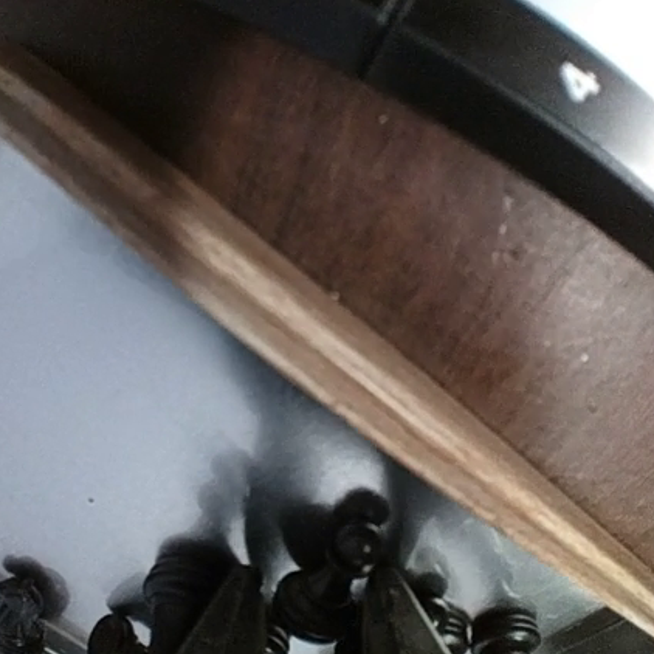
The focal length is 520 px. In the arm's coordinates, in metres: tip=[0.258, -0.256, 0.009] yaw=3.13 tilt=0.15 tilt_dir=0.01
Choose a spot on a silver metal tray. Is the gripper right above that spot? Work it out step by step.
Silver metal tray: at (50, 411)
Going straight down, the gripper lands at: (315, 590)
Error right in the picture ≈ -0.048 m
Error up in the picture ≈ 0.037 m
Picture right, in the arm's axes = (cos(yaw), sin(yaw)) = (cos(3.13), sin(3.13)) = (-1.000, 0.012)
Picture up, in the arm's axes = (-sin(yaw), cos(yaw)) = (-0.012, -1.000)
Move = error right · picture right + error up · picture up = -0.048 · (-1.000, 0.012) + 0.037 · (-0.012, -1.000) = (0.048, -0.038) m
Target = tip + move = (0.258, -0.256) + (0.048, -0.038) = (0.306, -0.294) m
Length of the move = √(0.048² + (-0.038)²) = 0.061 m
Lined up (within 0.02 m)? 0.061 ≥ 0.02, so no
